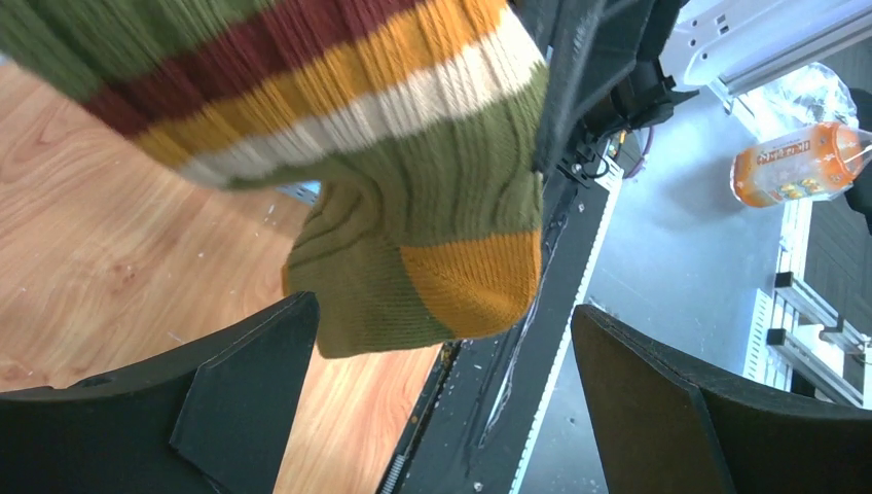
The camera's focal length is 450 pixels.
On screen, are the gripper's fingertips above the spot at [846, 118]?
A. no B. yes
A.
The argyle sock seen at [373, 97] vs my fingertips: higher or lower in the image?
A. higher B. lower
A.
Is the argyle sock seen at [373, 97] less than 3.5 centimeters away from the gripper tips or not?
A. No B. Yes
A.
